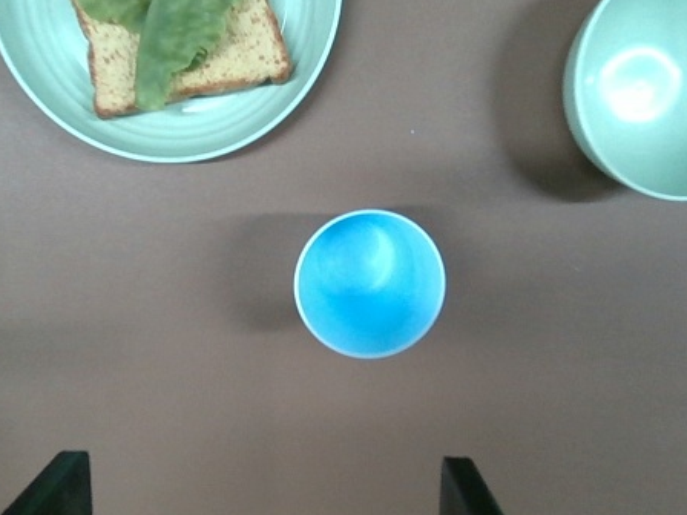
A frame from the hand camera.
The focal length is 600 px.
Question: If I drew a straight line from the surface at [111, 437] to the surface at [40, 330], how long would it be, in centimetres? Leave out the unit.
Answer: 8.6

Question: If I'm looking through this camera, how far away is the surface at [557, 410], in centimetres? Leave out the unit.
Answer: 41.8

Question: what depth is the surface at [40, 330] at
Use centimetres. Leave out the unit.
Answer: 37.1

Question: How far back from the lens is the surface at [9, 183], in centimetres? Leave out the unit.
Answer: 35.5

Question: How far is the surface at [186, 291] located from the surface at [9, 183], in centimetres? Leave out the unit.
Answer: 12.8

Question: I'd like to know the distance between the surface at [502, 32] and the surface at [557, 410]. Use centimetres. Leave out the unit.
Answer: 25.2

